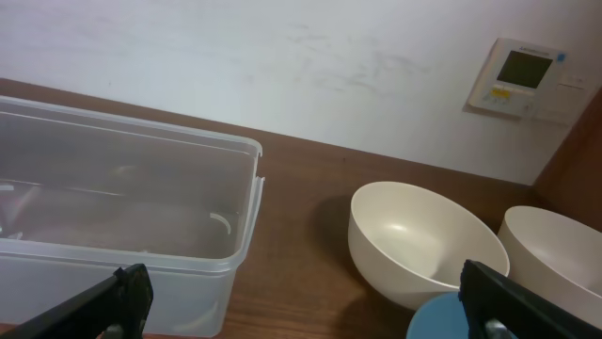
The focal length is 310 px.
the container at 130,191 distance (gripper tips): 330 millimeters
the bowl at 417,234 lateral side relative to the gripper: right
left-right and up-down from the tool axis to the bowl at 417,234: right by 156 millimeters, down by 176 millimeters
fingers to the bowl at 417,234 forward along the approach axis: 260 millimeters
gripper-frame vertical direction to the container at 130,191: down
